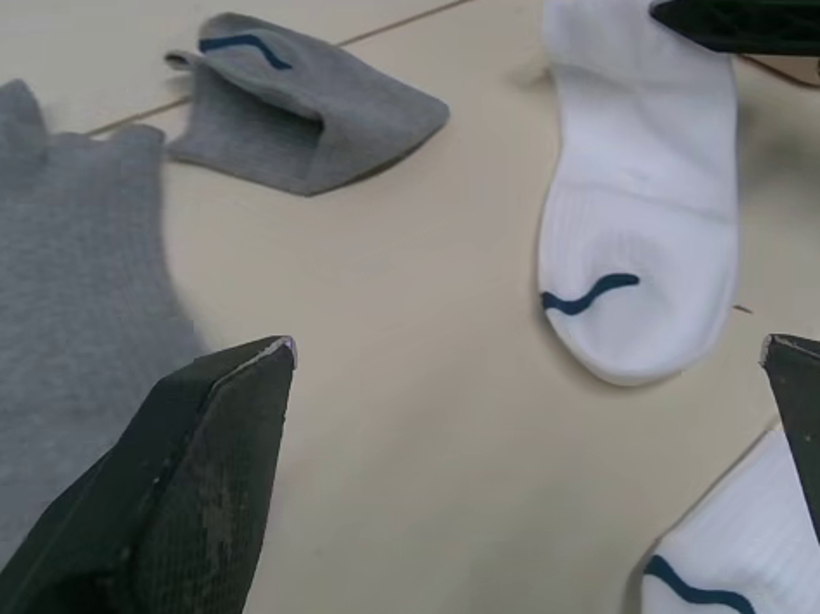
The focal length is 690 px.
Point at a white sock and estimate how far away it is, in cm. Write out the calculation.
Position in the image: (637, 236)
Edge pixels: (552, 184), (736, 184)
Size in pixels = 736 − 552 = 184 px
Real size ≈ 8.3 cm
Depth = focal length × real size / size in pixels = 690 × 8.3 / 184 = 31.1 cm
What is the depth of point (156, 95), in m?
0.306
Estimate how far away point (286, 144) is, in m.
0.284
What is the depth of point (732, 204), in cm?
30.2
